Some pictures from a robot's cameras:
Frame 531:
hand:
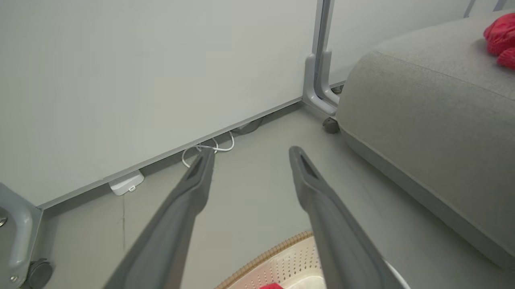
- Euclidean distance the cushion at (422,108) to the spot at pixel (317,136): 38 cm
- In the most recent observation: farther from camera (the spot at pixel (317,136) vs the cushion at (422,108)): The spot at pixel (317,136)
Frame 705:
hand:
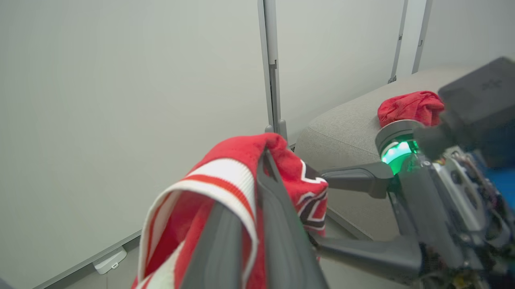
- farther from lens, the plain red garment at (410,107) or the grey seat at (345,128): The grey seat
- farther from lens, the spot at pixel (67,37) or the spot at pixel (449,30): The spot at pixel (449,30)
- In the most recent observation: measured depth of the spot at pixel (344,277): 52 cm
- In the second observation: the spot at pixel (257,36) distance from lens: 68 cm
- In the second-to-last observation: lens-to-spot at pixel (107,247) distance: 49 cm
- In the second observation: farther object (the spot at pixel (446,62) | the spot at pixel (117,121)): The spot at pixel (446,62)
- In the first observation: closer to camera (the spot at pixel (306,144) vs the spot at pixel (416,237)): The spot at pixel (416,237)
